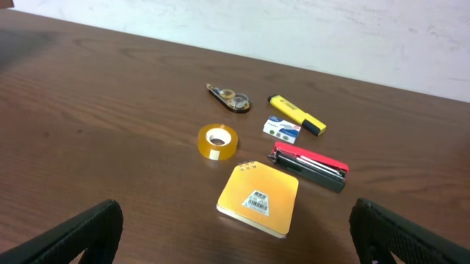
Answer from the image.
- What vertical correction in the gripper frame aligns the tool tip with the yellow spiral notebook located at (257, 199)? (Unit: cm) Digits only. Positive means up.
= -10.9
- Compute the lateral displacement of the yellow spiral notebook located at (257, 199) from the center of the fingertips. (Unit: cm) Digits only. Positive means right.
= 2.7
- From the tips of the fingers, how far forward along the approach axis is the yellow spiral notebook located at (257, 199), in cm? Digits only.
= 13.9
